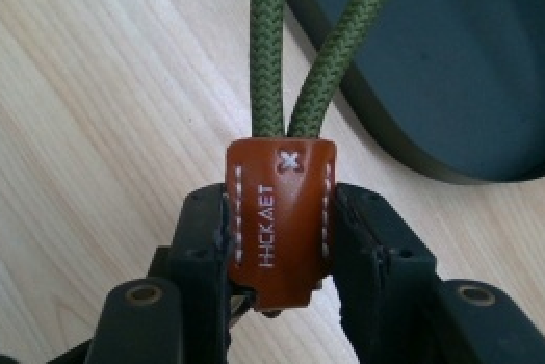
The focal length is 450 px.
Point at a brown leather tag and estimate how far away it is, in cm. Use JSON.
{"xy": [277, 169], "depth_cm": 9.1}
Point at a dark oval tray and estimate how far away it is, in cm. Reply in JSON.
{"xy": [489, 86], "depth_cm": 24.9}
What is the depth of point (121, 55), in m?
0.229
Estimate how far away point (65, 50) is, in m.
0.226
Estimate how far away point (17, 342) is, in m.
0.216
